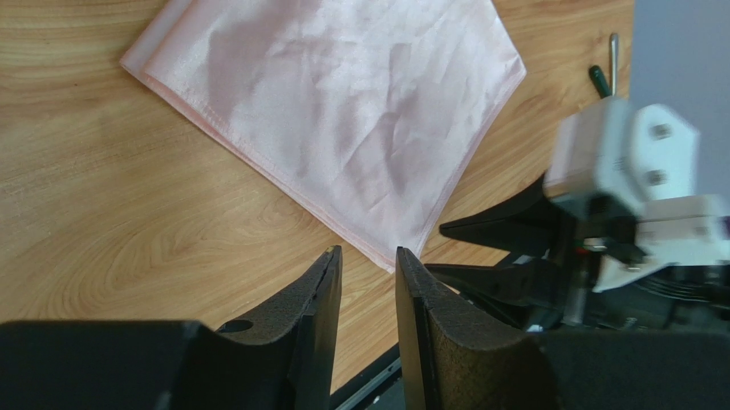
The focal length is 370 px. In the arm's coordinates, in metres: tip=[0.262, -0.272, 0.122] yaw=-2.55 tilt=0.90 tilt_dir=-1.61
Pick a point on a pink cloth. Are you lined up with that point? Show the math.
Pink cloth: at (348, 91)
Spot straight below the gripper: (261, 209)
Error right in the picture: about 0.067 m
Error up in the picture: about 0.078 m
Picture right, in the arm's axes = (cos(yaw), sin(yaw)) = (cos(-2.55), sin(-2.55)) = (-0.830, -0.558)
Picture up, in the arm's axes = (-sin(yaw), cos(yaw)) = (0.558, -0.830)
Move = error right * picture right + error up * picture up = 0.067 * (-0.830, -0.558) + 0.078 * (0.558, -0.830) = (-0.012, -0.102) m
New position = tip + move = (0.262, -0.272) + (-0.012, -0.102) = (0.250, -0.374) m
Length of the move = sqrt((-0.012)^2 + (-0.102)^2) = 0.103 m
Lined up (within 0.02 m)? 0.103 >= 0.02, so no
